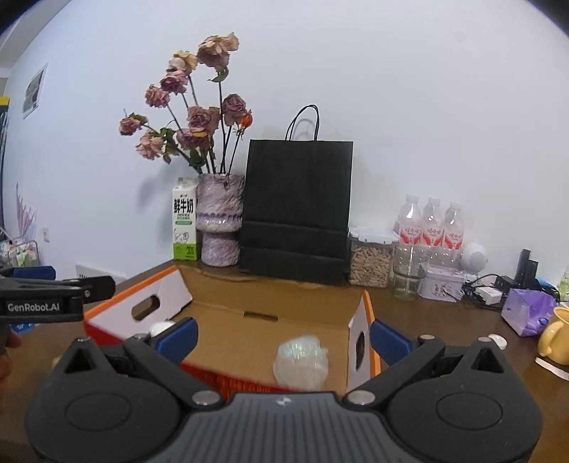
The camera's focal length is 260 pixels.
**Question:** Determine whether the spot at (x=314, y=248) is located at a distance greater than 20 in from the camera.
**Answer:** Yes.

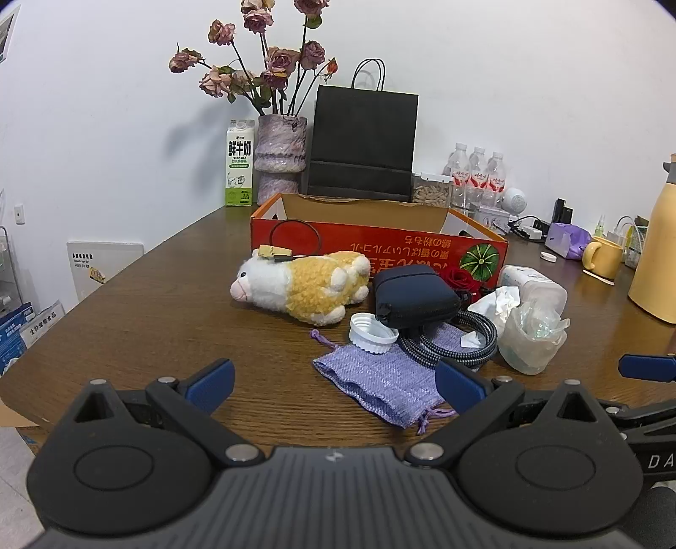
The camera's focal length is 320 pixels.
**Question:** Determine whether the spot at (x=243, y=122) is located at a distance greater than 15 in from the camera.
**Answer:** Yes.

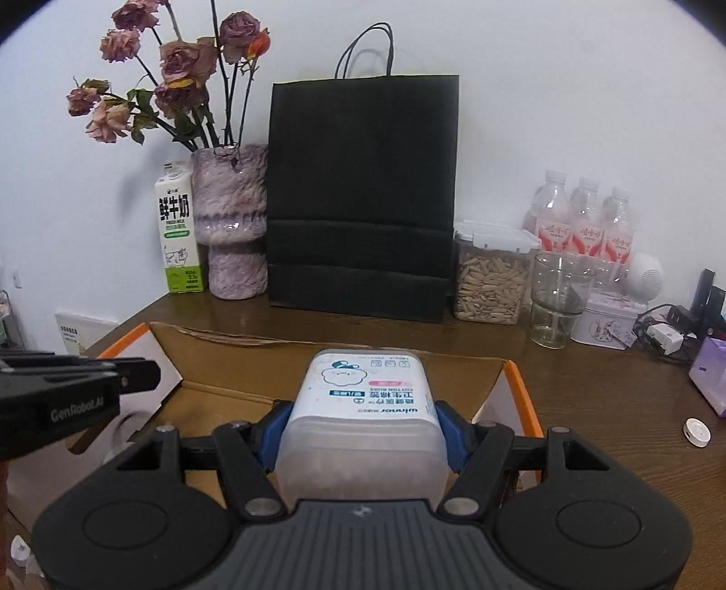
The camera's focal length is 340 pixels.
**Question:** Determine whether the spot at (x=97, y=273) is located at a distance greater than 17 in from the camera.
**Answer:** Yes.

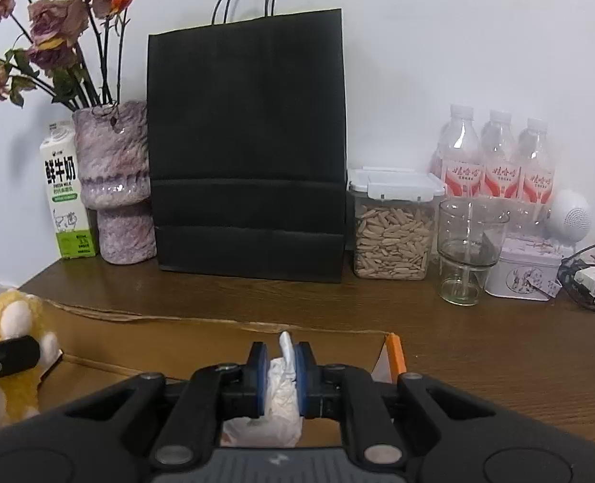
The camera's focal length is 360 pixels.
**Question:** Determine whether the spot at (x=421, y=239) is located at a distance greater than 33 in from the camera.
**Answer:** No.

